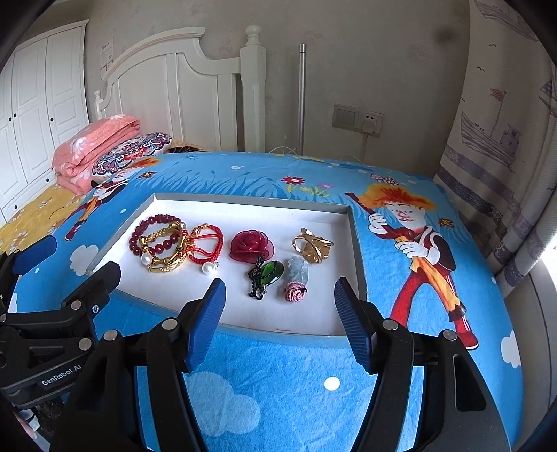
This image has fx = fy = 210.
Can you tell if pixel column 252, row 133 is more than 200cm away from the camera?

No

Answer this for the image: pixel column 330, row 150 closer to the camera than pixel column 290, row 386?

No

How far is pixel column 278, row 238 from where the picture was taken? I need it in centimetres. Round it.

26cm

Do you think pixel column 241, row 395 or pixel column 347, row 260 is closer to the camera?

Pixel column 241, row 395

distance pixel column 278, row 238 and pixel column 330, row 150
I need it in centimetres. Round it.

61cm

